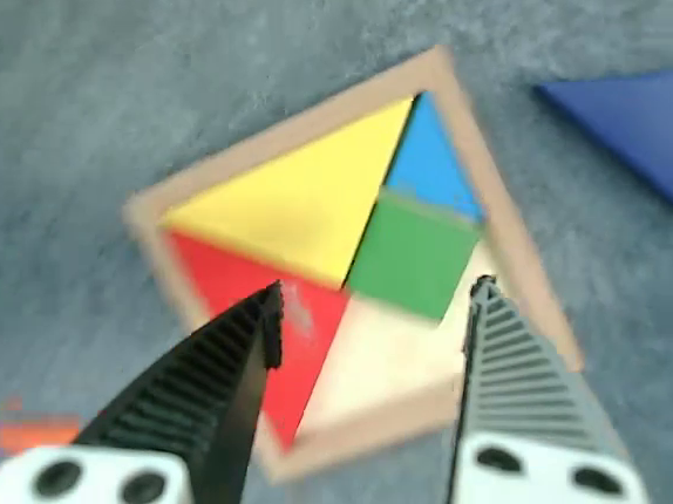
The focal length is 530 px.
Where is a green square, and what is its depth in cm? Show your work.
Location: (414, 252)
Edges: (363, 238), (461, 274)
Apparent size = sqrt((461 - 363)**2 + (274 - 238)**2) = 104 px
Real size ~ 3.5 cm
Depth = focal length * real size / apparent size = 530 * 3.5 / 104 = 17.8 cm
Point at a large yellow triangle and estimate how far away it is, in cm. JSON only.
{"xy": [294, 213], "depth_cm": 17.8}
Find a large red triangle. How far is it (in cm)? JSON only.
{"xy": [224, 276], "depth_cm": 18.5}
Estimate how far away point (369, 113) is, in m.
0.172
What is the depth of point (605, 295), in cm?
18.3
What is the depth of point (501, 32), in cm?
17.3
